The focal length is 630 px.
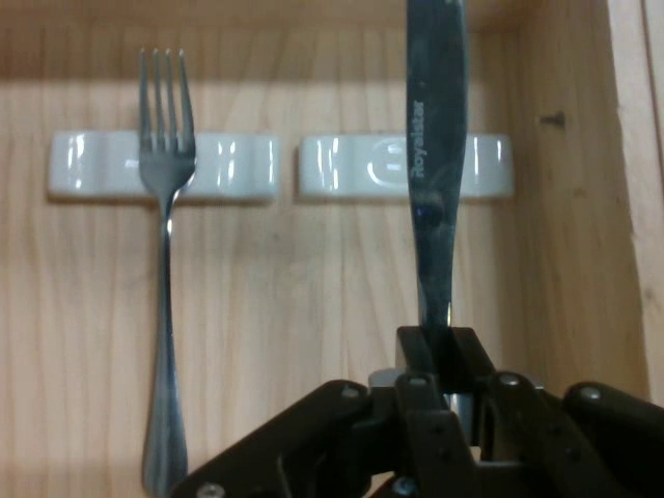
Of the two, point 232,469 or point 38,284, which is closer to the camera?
point 232,469

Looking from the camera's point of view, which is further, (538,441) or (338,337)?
(338,337)

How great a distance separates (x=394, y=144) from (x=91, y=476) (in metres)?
0.21

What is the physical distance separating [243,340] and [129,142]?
10.9 centimetres

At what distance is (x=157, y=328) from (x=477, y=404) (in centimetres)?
19.1

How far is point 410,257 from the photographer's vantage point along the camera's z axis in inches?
12.32

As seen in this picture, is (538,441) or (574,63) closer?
(538,441)

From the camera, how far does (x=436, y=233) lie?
177 mm

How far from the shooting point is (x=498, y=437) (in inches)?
5.06

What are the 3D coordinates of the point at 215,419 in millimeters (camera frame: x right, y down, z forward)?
(-55, 80, 294)

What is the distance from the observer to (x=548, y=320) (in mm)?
301

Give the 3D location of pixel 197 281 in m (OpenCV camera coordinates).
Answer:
(-0.065, 0.016, 0.303)

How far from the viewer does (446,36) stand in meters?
0.17

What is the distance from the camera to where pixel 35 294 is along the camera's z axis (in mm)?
297

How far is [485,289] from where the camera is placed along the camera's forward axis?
0.31 metres

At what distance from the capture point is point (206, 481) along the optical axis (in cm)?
10.2

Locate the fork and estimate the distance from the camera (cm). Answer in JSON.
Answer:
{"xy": [166, 269], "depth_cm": 29.9}

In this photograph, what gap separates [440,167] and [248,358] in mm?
161

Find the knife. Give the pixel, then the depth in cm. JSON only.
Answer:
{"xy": [435, 157], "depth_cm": 17.6}
